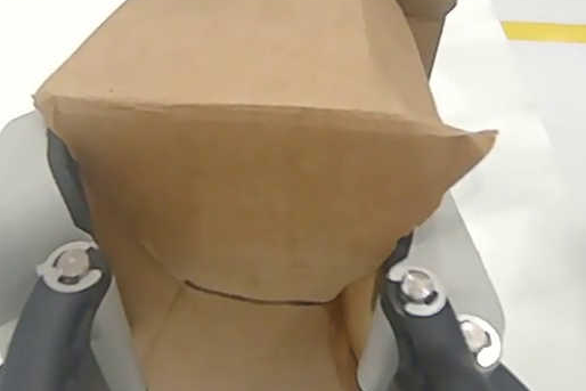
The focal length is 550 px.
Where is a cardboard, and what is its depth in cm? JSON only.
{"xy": [253, 132], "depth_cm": 9.7}
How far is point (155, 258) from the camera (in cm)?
12.2
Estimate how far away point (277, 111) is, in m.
0.09
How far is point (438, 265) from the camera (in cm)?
9.6
